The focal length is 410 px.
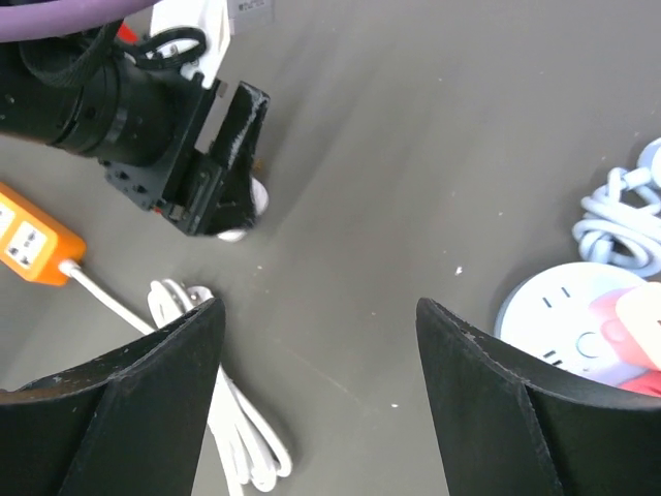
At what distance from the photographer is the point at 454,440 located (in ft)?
0.34

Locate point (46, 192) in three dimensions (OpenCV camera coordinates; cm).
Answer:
(-29.0, -6.0, 41.0)

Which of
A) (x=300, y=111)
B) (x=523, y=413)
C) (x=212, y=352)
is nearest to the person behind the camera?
(x=523, y=413)

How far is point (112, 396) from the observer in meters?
0.07

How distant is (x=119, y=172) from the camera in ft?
0.86

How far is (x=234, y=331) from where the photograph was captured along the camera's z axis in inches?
12.87

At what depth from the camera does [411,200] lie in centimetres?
31.3

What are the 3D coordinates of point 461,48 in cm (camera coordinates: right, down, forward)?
(10.7, -16.7, 32.9)

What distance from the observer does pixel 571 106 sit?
0.30 metres

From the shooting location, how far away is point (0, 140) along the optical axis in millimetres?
443

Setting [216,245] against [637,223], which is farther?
[216,245]

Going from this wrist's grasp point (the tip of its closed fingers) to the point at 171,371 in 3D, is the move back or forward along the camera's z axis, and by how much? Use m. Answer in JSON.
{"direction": "back", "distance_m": 0.052}

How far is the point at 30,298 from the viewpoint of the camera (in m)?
0.39

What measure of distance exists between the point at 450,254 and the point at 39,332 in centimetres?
37.7

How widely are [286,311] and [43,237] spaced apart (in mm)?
237

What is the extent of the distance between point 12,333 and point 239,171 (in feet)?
0.97

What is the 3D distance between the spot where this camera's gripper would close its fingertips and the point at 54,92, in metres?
0.15

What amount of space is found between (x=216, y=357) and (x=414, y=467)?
201 millimetres

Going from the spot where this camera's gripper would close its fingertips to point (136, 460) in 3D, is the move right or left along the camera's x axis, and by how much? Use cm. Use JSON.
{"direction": "left", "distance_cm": 3.5}

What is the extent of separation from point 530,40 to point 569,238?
161 mm

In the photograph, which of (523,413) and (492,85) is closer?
(523,413)

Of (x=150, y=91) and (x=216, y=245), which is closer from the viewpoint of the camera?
(x=150, y=91)

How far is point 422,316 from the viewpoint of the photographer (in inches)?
5.50

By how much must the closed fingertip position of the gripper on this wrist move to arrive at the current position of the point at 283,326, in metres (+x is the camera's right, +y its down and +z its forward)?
(-0.033, 0.038, 0.169)

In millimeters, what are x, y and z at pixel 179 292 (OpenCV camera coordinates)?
(-115, 32, 307)

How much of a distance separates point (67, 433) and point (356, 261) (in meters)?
0.26

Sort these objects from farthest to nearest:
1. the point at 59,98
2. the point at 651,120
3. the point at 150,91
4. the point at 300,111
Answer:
the point at 300,111 > the point at 651,120 > the point at 150,91 > the point at 59,98
